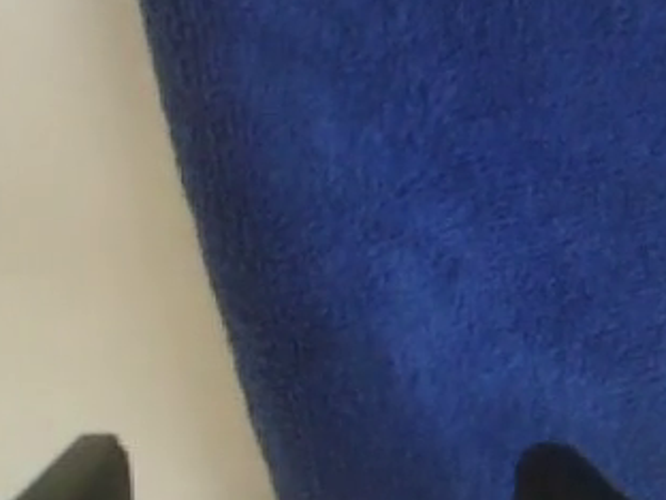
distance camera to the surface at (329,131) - 0.15 meters.
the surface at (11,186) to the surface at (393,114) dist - 0.06 meters.
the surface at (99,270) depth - 0.15 meters.
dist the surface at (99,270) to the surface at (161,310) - 0.01 meters.
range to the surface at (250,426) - 0.16 meters.
